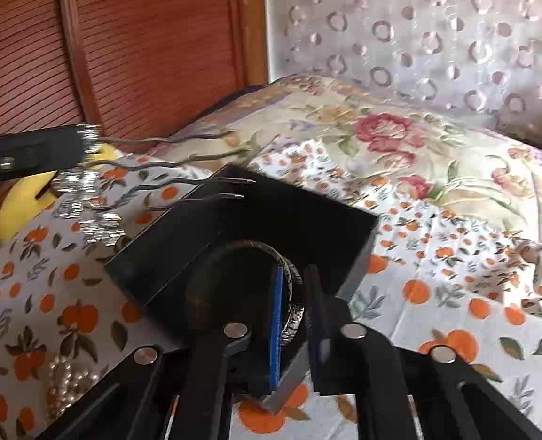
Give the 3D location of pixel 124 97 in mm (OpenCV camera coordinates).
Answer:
(-480, -382, 787)

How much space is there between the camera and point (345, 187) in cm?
68.0

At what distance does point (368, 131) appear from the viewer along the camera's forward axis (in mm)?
923

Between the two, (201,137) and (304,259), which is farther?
(201,137)

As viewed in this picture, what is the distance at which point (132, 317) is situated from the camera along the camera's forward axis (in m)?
0.195

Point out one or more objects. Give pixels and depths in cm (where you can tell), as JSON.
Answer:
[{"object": "black box", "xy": [247, 234], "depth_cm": 23.8}, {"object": "bangle", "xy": [289, 285]}]

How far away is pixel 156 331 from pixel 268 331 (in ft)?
0.469

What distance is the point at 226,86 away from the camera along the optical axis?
1.158 m

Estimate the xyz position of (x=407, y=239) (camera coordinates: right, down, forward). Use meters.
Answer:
(0.285, 0.045, 0.562)

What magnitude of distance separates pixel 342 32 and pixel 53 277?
2040 mm

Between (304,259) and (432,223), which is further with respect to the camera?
(432,223)

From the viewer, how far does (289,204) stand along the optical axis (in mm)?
204

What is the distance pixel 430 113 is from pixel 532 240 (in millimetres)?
705

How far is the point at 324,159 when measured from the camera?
78.9cm

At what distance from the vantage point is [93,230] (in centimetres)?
12.9

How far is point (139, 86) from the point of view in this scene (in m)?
0.817

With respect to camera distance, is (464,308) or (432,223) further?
(432,223)

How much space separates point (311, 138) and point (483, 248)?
603 millimetres
